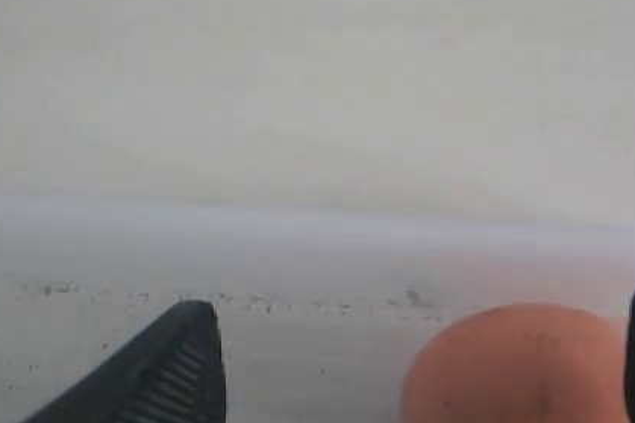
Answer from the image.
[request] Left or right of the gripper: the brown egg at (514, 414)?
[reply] right
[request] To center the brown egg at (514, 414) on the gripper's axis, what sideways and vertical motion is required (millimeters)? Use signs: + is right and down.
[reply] [18, 26]
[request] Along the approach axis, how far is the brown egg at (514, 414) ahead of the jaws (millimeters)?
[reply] 17
